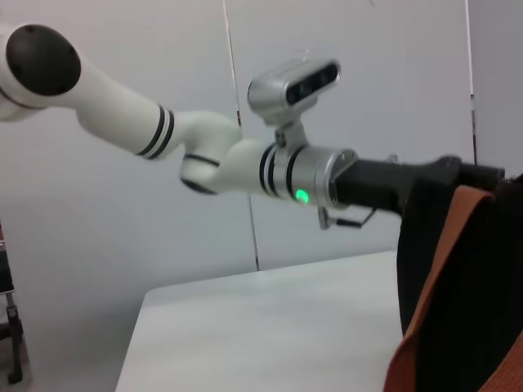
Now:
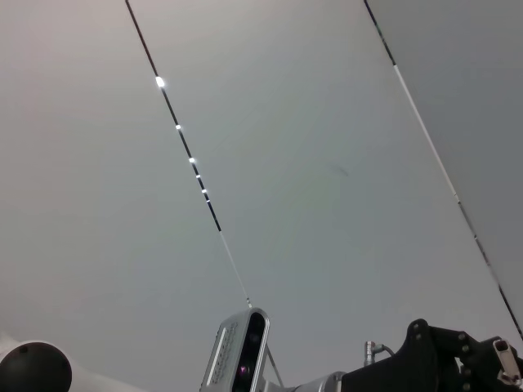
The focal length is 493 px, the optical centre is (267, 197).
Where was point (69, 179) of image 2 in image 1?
out of view
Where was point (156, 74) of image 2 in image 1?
out of view
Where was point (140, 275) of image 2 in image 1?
[137, 47]
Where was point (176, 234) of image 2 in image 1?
[183, 16]
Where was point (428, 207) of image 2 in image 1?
[440, 65]
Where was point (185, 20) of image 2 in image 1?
out of view
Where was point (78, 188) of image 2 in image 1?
out of view
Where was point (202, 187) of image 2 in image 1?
out of view
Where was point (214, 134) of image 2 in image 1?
out of view
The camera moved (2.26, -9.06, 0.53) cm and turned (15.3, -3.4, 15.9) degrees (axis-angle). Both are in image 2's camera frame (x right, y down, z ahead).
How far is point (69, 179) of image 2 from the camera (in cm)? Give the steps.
Match in image 1: out of view, so can't triangulate
Estimated depth ≈ 80.9 cm
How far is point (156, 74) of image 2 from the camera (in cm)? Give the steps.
Match in image 1: out of view, so can't triangulate
Estimated depth ≈ 84.9 cm
